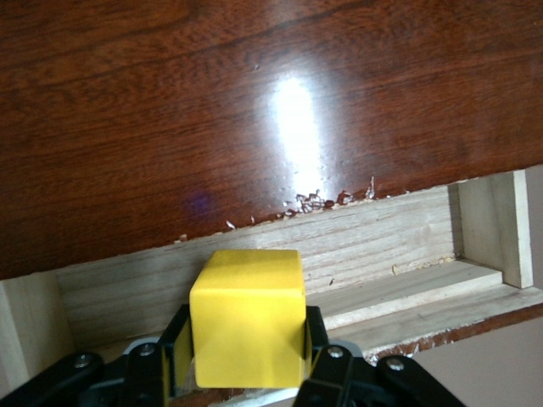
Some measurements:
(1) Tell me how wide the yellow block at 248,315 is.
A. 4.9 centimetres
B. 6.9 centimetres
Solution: A.
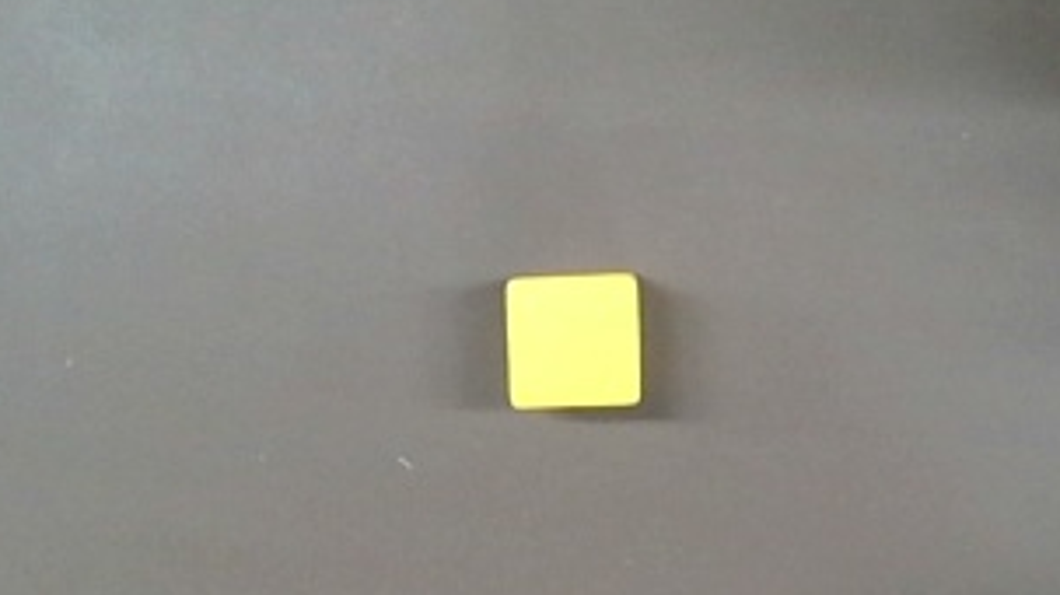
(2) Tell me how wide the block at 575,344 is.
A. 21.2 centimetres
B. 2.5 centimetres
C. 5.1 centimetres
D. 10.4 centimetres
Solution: C.
